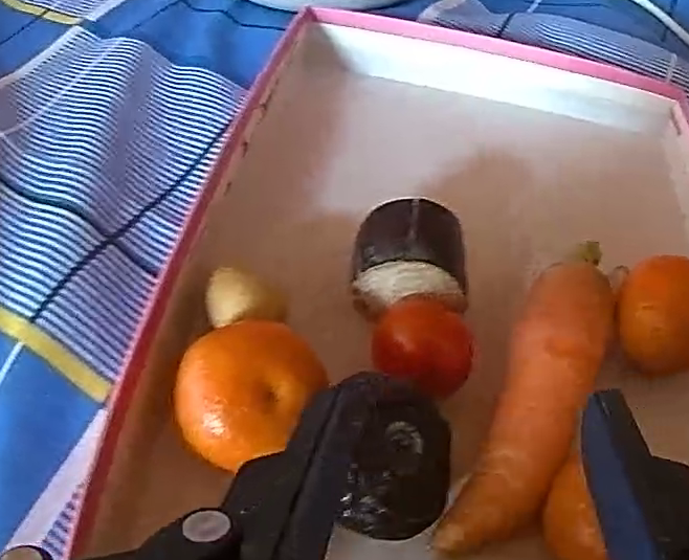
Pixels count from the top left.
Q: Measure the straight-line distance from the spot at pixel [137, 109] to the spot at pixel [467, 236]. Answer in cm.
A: 15.2 cm
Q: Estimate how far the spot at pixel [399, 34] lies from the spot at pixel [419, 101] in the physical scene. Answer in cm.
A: 3.3 cm
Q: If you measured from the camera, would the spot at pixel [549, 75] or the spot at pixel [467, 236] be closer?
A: the spot at pixel [467, 236]
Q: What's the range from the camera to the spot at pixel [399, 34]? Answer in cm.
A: 27.9 cm
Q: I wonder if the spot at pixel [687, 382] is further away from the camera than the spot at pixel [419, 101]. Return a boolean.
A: false
